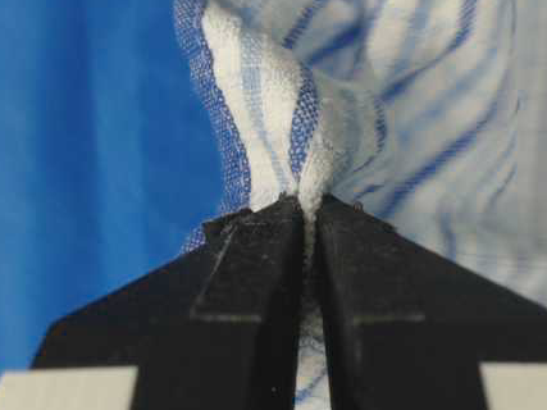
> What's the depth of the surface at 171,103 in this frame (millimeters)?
321 mm.
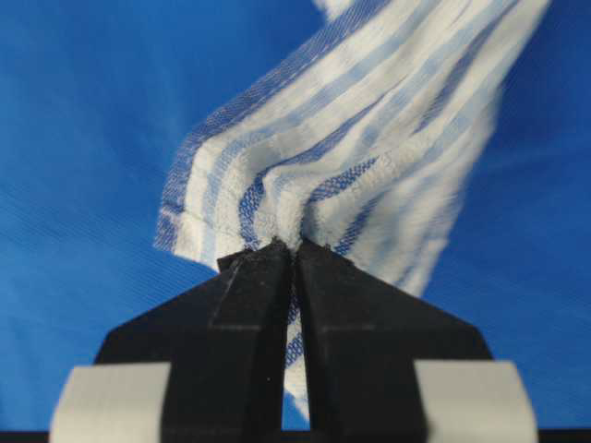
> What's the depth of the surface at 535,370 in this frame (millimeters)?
222 mm.
